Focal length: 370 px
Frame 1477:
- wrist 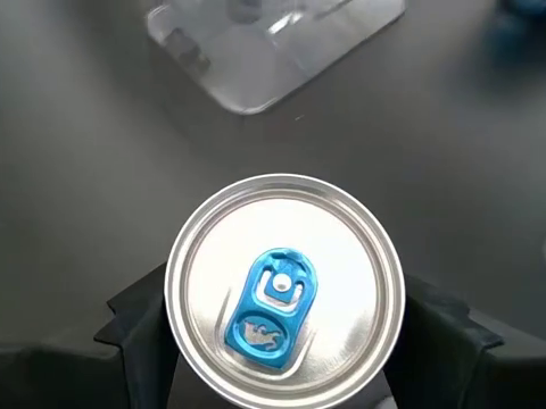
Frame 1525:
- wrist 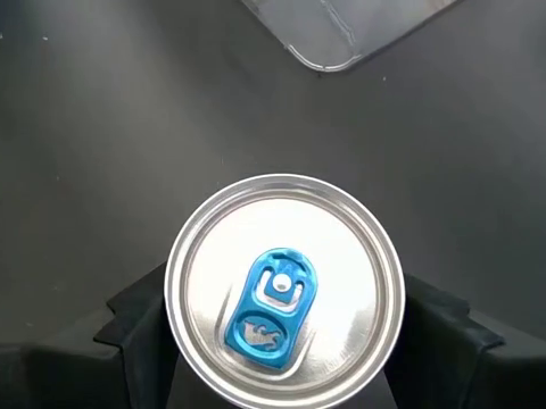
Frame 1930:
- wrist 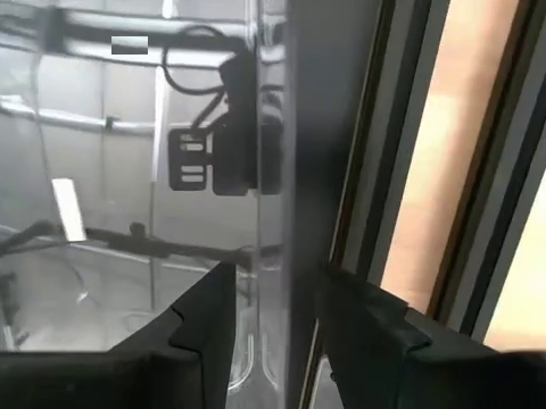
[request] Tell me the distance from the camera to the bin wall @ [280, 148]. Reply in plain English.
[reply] That's 173 millimeters.
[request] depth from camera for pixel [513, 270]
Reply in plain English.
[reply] That's 194 millimeters.
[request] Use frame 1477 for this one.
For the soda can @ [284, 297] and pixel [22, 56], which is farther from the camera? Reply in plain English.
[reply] Farther: pixel [22, 56]
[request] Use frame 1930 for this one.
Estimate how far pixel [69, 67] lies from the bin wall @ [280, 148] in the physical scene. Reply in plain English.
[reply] About 103 millimeters apart.
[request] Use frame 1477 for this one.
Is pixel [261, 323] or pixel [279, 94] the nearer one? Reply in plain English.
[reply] Pretty sure it's pixel [261, 323].
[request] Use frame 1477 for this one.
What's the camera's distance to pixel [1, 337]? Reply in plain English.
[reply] 208 millimeters.
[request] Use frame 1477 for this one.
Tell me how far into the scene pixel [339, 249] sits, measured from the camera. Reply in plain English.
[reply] It's 83 millimeters away.
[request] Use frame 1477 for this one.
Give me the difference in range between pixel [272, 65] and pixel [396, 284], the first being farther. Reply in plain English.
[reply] 237 millimeters more distance.
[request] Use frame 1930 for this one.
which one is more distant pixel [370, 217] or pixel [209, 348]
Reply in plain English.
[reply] pixel [370, 217]
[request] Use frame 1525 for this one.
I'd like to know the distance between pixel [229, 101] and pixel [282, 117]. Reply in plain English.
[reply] Roughly 40 millimeters in a straight line.
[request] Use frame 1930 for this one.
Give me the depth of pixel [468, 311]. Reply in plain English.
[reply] Looks like 199 millimeters.
